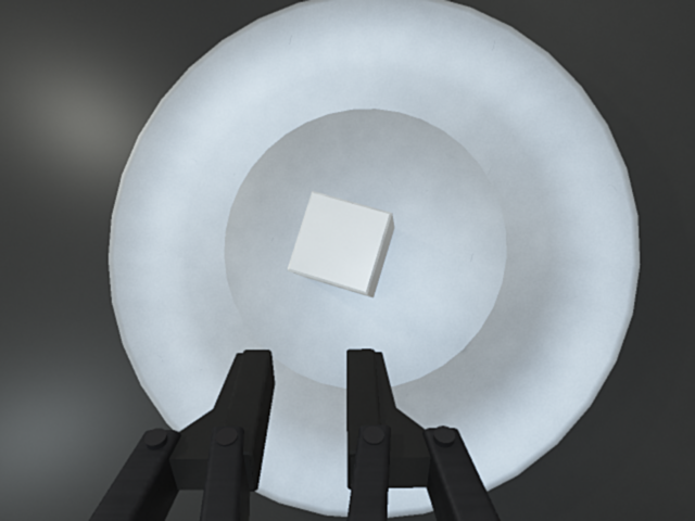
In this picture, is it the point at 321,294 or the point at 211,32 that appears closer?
the point at 321,294

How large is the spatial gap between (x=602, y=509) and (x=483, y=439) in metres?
0.063

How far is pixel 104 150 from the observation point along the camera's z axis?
0.267 m

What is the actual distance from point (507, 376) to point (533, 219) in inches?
2.80

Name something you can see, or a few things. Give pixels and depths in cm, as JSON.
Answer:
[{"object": "block", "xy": [342, 243], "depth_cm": 20.5}, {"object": "plate", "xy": [462, 265], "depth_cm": 23.2}]

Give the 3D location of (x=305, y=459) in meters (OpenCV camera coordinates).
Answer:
(-0.018, 0.088, 0.220)

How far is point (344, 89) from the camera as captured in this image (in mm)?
246

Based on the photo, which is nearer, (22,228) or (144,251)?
(144,251)

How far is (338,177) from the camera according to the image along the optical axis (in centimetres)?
24.5

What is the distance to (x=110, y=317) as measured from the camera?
25.6cm

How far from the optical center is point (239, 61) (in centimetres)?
24.4

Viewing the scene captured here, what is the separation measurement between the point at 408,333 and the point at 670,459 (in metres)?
0.124

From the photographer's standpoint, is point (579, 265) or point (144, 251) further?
point (144, 251)

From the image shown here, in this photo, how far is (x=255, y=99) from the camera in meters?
0.247

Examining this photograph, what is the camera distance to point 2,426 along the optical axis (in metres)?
0.256

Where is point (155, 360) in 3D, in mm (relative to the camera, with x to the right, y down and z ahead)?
(-89, 46, 230)

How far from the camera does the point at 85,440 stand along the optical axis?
0.250 meters

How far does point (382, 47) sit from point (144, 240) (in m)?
0.148
